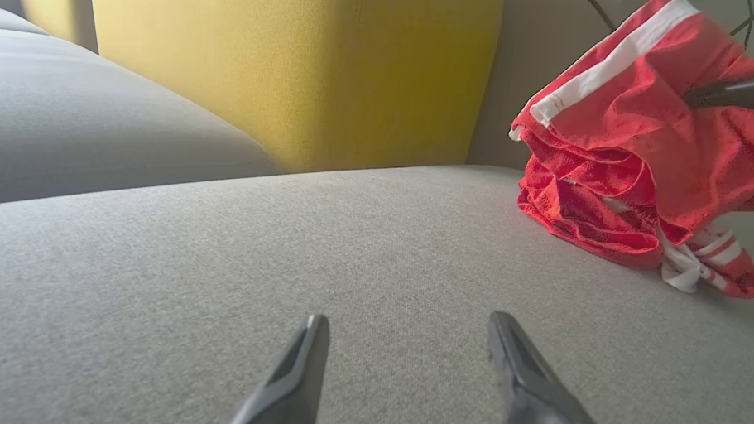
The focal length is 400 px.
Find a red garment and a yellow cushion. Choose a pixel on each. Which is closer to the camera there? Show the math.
Red garment: at (646, 164), depth ≈ 28.0 cm
Yellow cushion: at (337, 60), depth ≈ 48.5 cm
Compare the depths: 28.0 < 48.5
Answer: red garment
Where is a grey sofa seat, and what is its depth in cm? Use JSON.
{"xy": [91, 313], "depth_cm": 15.6}
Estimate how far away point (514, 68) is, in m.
0.619
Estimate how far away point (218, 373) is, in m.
0.141
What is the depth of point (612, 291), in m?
0.277
